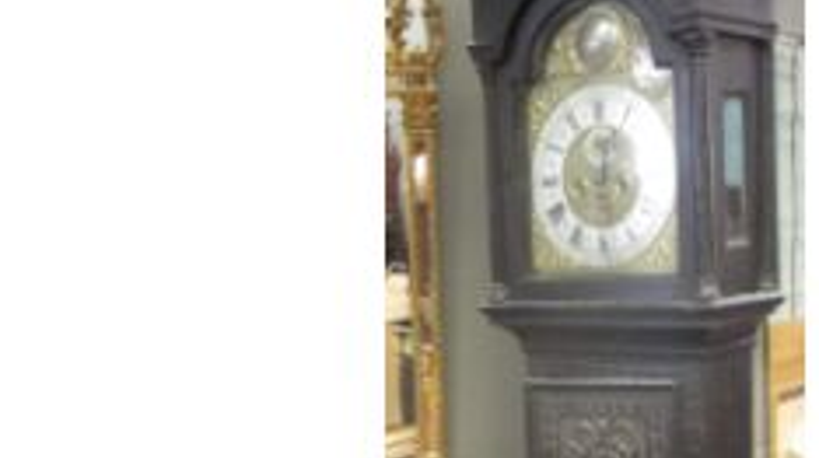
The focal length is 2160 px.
| object length the brass clock dial | 0.44 meters |
| the brass clock dial at (603, 152) ↔ the gilt mirror frame at (414, 232) distance | 0.36 meters |
| viewer distance to the brass clock dial | 3.55 meters |
